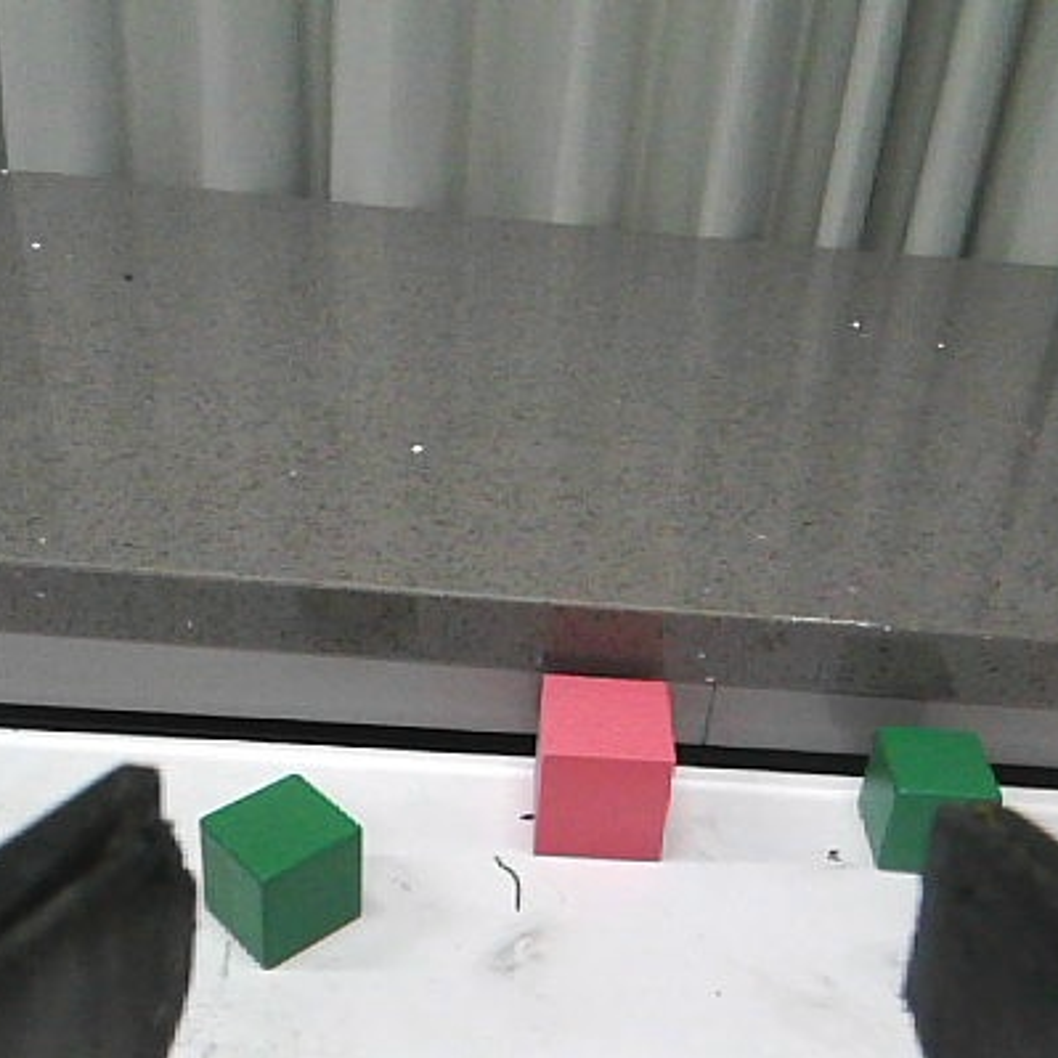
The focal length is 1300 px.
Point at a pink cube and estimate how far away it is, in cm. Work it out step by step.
Position in the image: (605, 735)
Edges: (601, 857), (610, 680)
Size in the image = √((610 − 601)² + (857 − 680)²) = 177 px
True size ≈ 8.2 cm
Distance from the camera = focal length × true size ÷ size in the image = 1300 × 8.2 ÷ 177 = 60.2 cm
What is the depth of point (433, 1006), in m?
0.521
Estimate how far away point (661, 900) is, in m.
0.583
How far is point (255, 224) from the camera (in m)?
1.064
